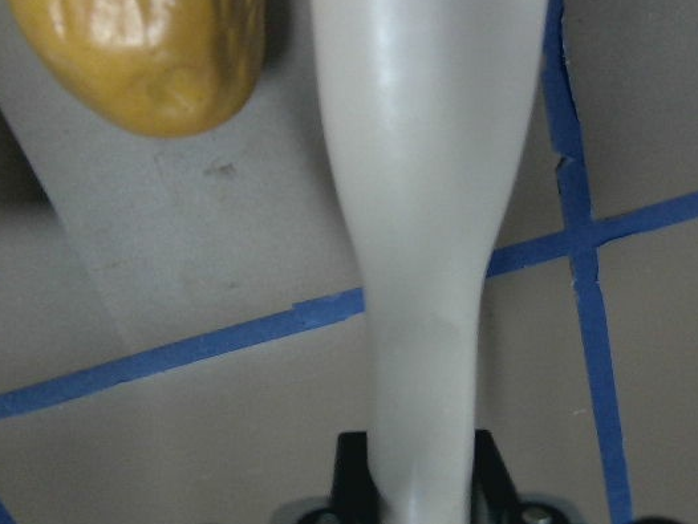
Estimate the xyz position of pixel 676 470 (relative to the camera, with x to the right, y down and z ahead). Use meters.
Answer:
(0.138, 0.088, 0.255)

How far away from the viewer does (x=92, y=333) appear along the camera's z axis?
0.697ft

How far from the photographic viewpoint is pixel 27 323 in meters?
0.209

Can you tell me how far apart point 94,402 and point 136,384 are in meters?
0.017

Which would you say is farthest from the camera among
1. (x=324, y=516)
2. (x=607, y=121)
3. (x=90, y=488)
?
(x=90, y=488)

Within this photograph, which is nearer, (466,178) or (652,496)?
(466,178)

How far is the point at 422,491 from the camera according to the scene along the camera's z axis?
0.431 feet

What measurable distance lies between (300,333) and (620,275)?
0.379 ft

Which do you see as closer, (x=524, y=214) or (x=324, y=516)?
(x=324, y=516)

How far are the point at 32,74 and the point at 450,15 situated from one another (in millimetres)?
129

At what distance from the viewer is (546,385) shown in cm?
23.3

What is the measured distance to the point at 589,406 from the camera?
0.238 meters

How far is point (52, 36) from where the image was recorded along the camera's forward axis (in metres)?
0.129

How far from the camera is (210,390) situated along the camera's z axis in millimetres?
225

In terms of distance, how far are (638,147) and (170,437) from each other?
0.636 feet

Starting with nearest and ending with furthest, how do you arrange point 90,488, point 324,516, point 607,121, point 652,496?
point 324,516
point 607,121
point 90,488
point 652,496

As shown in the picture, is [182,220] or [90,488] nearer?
[182,220]

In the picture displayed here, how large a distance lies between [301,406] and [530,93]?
0.489ft

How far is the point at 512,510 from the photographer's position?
0.118 m

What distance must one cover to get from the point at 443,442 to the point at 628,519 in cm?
18.4

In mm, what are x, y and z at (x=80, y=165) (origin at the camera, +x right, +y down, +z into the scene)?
(-81, -29, 189)

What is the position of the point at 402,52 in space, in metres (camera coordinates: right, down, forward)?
(0.010, -0.038, 0.110)

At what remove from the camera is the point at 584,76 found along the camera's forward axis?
0.186m
